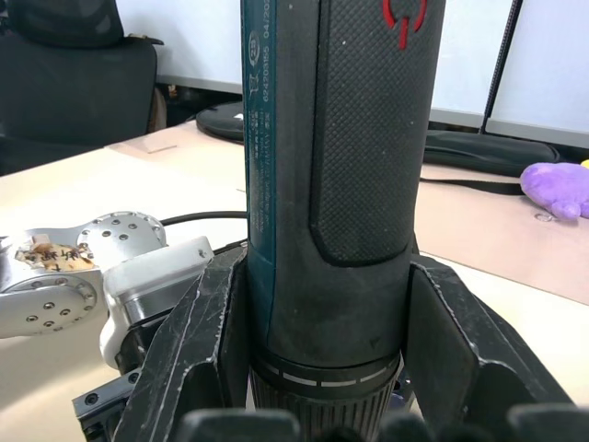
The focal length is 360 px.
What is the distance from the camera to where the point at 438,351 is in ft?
0.222

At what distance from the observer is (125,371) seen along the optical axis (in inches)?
6.18

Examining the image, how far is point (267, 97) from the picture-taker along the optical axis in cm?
6.3

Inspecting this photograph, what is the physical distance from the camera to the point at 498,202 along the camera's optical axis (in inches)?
18.47

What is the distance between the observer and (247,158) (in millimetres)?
72

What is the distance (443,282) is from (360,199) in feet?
0.083

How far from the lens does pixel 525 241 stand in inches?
15.05

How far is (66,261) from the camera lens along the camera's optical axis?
0.691 ft

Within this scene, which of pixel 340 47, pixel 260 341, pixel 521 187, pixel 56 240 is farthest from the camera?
pixel 521 187

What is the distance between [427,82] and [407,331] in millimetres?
54

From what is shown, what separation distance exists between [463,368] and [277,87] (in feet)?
0.187

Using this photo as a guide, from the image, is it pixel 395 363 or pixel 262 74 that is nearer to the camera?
pixel 262 74

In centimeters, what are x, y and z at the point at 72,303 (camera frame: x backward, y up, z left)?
(-21.4, -5.2, 13.4)

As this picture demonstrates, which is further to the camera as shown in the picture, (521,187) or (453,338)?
(521,187)

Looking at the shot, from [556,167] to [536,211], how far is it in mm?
57

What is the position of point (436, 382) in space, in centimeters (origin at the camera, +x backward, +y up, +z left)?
(-6.9, -3.2, -2.7)

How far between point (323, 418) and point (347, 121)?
0.065 meters

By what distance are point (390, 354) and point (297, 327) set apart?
0.025 m

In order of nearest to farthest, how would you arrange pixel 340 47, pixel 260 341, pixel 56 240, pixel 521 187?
pixel 340 47, pixel 260 341, pixel 56 240, pixel 521 187

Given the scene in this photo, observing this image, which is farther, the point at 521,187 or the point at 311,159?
the point at 521,187

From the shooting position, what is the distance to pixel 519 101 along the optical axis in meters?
0.784

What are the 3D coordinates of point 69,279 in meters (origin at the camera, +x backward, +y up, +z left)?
(-0.214, -0.038, 0.136)

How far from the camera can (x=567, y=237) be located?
39.3 centimetres
